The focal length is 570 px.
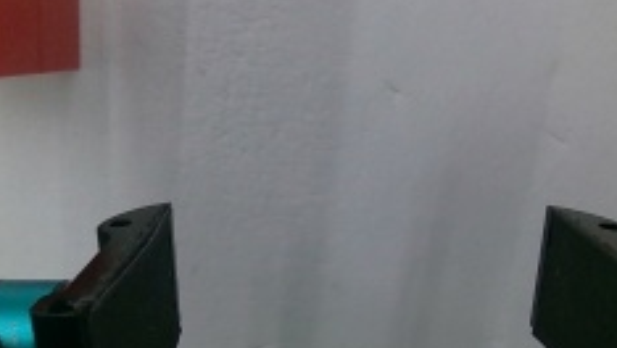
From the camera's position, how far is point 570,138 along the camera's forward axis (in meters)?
0.147

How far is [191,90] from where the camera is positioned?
6.15 inches

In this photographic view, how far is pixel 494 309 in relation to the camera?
0.159 m

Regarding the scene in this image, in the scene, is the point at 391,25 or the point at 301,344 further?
the point at 301,344

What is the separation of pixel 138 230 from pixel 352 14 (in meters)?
0.083

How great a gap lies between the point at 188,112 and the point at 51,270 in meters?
0.068

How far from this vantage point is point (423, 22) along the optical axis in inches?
5.70

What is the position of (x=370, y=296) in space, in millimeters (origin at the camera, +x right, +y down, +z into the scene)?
(18, 35, 163)

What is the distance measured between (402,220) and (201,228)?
5.7 cm

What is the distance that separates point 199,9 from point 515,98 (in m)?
0.084

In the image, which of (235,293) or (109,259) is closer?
(109,259)

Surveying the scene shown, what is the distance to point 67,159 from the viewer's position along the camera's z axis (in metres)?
0.165

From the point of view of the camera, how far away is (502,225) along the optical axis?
6.06 inches

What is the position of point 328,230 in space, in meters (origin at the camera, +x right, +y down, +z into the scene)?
(0.005, 0.016, 0.160)

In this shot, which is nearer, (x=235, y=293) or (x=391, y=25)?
(x=391, y=25)

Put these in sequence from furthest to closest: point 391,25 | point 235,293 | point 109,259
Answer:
point 235,293
point 391,25
point 109,259

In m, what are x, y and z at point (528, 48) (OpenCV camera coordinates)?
(0.054, -0.031, 0.143)

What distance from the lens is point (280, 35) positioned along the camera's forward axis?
15.0 centimetres

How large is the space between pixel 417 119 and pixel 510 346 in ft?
0.232

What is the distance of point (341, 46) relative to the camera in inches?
5.85

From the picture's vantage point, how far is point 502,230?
0.505 feet

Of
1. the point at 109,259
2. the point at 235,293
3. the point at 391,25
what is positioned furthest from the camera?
the point at 235,293
